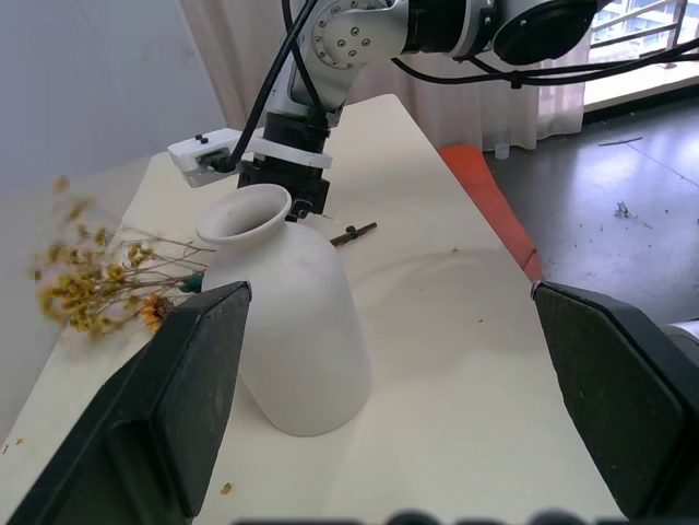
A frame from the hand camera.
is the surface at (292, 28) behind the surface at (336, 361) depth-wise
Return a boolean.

true

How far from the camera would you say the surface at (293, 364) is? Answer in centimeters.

about 22.0 cm

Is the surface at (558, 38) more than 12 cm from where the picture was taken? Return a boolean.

true

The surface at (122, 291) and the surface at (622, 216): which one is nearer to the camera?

the surface at (122, 291)

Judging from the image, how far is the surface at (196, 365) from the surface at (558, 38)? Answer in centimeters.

about 31.8 cm

